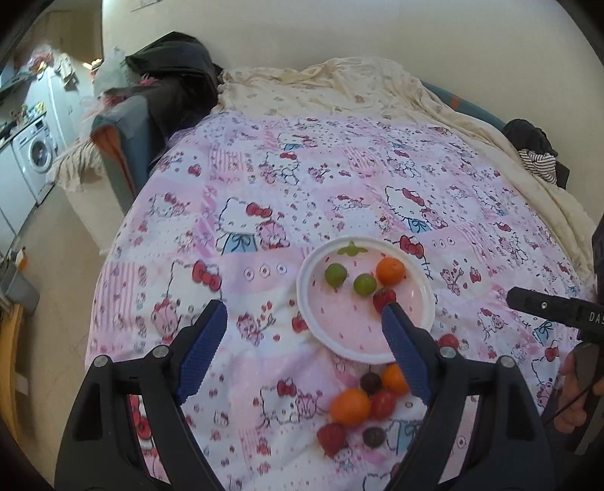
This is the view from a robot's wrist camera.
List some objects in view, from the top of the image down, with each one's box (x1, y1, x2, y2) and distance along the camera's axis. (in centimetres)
black cloth: [107, 32, 222, 142]; 74.1 cm
cream blanket: [213, 57, 595, 287]; 111.9 cm
white pink plate: [296, 237, 435, 364]; 28.7 cm
orange fruit: [376, 257, 406, 286]; 31.2 cm
green lime: [324, 263, 348, 288]; 31.1 cm
green lime: [353, 273, 377, 296]; 30.3 cm
red strawberry: [373, 288, 397, 314]; 28.6 cm
red tomato: [437, 334, 459, 350]; 24.5 cm
orange fruit: [382, 363, 410, 396]; 20.7 cm
dark purple fruit: [360, 372, 382, 397]; 21.8 cm
orange fruit: [330, 389, 371, 426]; 18.3 cm
red tomato: [370, 389, 396, 420]; 18.7 cm

